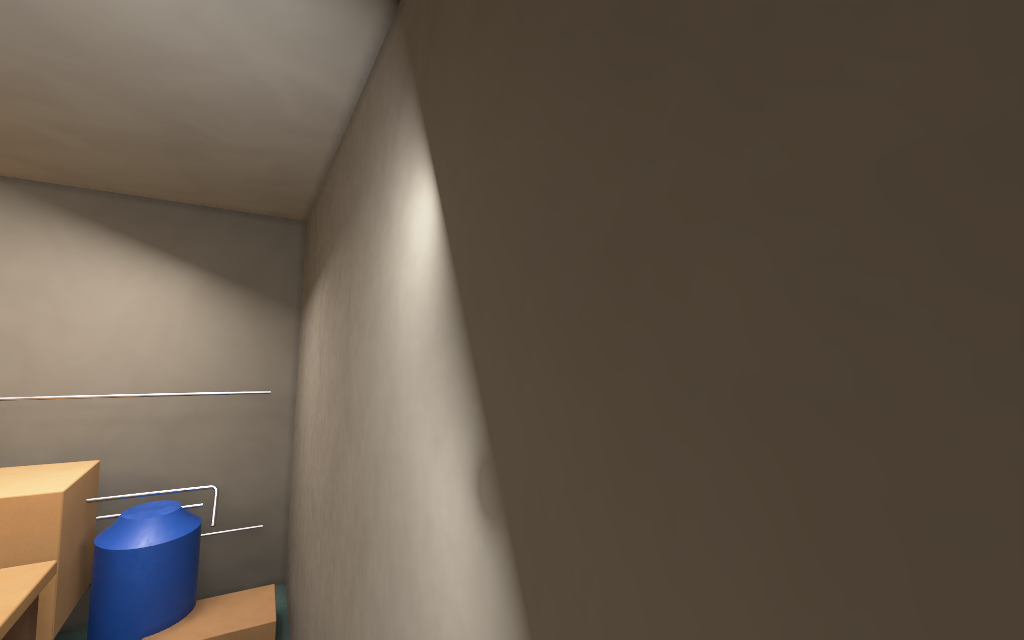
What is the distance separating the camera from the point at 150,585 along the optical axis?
6.746 feet

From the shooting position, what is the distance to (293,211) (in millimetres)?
2666

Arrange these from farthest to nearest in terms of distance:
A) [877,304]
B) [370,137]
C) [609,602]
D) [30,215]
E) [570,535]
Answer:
[30,215]
[370,137]
[570,535]
[609,602]
[877,304]

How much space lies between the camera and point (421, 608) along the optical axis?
2.021 ft

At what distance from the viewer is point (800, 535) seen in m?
0.197

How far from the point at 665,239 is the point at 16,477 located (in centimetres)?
295.6

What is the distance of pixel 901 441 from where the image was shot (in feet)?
0.551

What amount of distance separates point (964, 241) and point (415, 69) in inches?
32.75

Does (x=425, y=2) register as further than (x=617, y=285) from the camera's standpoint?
Yes

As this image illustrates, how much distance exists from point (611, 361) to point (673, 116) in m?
0.162

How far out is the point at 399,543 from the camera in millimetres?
722

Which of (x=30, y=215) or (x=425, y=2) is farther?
(x=30, y=215)

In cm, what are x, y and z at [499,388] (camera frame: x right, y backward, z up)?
(-1.3, -45.1, -7.0)

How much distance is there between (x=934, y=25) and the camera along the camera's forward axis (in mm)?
166

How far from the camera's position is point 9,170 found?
6.968 ft

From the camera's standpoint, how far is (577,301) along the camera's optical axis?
0.346m

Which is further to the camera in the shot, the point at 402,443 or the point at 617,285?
the point at 402,443

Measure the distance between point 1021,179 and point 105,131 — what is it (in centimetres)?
233.2

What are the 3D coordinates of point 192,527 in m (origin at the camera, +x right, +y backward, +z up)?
(-1.628, -2.237, -1.057)

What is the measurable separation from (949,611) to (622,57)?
341 mm

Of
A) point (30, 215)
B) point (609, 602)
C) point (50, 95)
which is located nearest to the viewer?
point (609, 602)

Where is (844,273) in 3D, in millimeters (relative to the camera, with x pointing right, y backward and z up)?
(142, -187, 20)

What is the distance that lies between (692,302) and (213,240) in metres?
3.094
